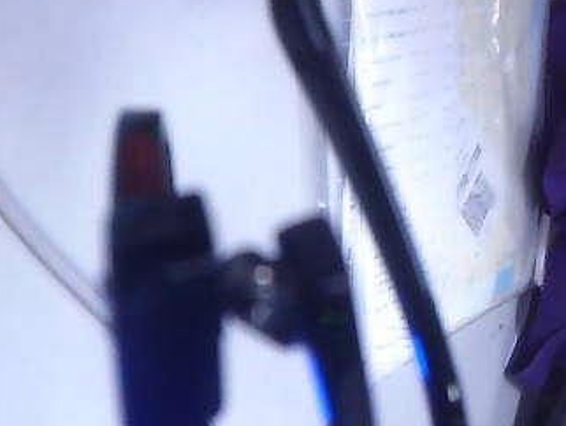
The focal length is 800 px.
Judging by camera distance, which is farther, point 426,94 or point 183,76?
point 426,94

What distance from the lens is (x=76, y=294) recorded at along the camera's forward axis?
0.28 meters

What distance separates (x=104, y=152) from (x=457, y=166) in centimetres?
22.2

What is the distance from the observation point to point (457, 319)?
0.47m

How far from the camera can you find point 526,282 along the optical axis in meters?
0.53

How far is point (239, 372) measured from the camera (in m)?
0.35

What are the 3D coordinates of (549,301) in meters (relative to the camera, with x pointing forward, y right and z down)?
(0.534, 0.179, 0.060)

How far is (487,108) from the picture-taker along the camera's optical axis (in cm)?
45.1

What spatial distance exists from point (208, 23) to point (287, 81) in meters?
0.05

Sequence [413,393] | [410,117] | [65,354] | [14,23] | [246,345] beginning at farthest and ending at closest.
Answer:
[413,393]
[410,117]
[246,345]
[65,354]
[14,23]

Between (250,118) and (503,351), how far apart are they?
0.29 m

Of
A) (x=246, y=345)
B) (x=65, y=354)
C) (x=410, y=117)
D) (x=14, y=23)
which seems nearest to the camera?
(x=14, y=23)

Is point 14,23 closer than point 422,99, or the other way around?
point 14,23

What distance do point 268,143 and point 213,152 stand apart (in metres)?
0.03

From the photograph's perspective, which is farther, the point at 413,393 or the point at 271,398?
the point at 413,393

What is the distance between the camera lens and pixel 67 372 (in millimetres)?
283

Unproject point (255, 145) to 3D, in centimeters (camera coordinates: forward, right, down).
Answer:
(33.8, -1.1, -2.8)

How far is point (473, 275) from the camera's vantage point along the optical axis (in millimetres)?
470

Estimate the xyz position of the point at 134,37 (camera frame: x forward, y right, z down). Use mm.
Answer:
(286, -52, -61)

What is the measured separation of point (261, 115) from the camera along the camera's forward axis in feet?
1.11

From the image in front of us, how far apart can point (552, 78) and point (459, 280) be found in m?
0.15

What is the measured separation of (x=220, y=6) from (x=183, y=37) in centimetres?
2.3

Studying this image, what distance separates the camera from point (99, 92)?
10.96 inches
